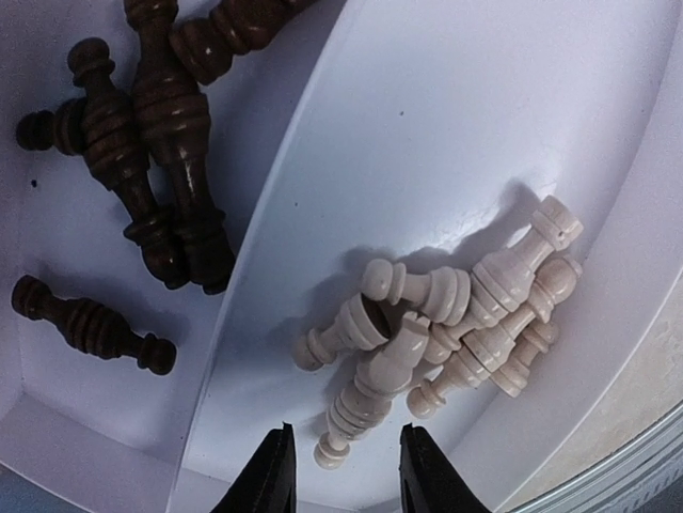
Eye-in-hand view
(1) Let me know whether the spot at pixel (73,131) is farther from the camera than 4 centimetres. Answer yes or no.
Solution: Yes
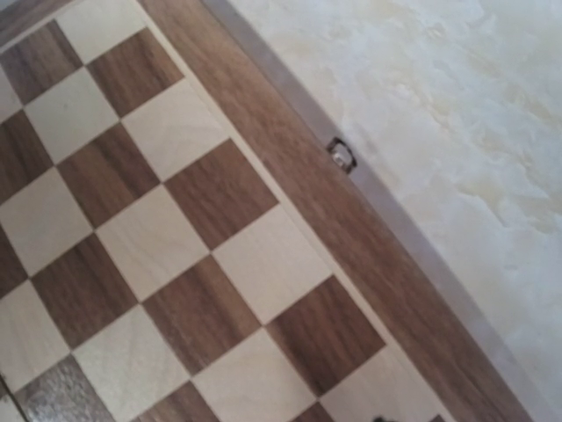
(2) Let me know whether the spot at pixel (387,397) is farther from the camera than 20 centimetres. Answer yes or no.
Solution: No
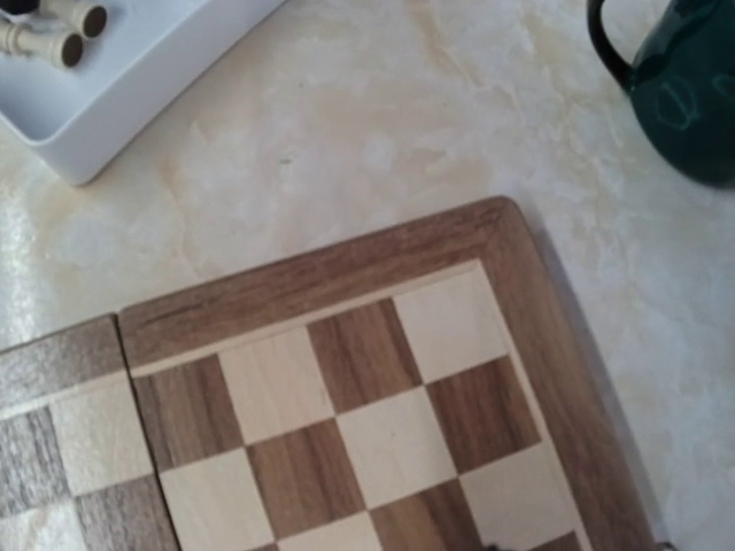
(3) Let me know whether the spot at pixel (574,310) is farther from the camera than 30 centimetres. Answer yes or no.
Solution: No
